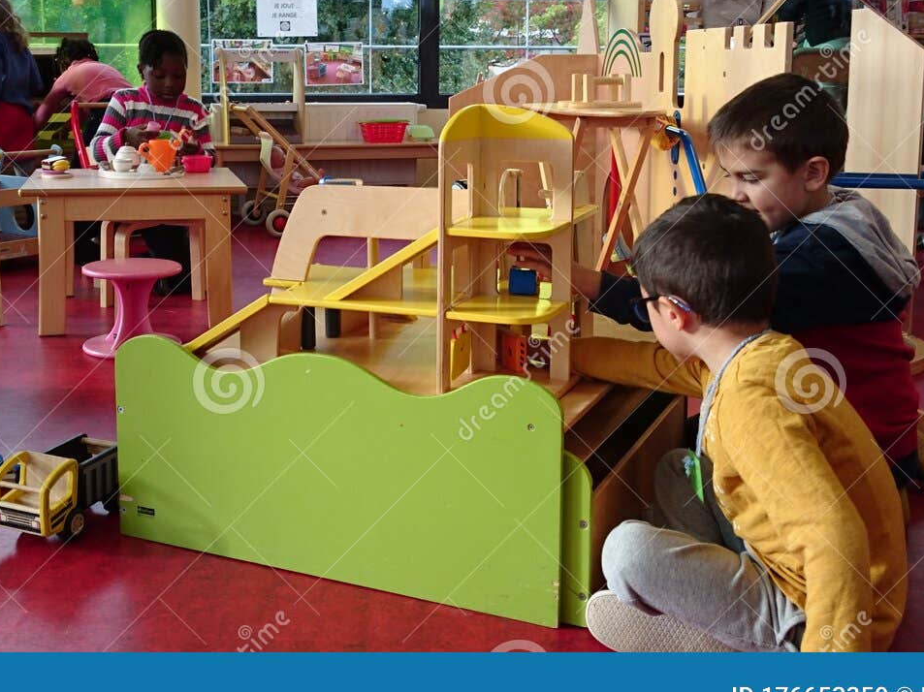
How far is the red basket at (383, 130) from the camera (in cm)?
773.0
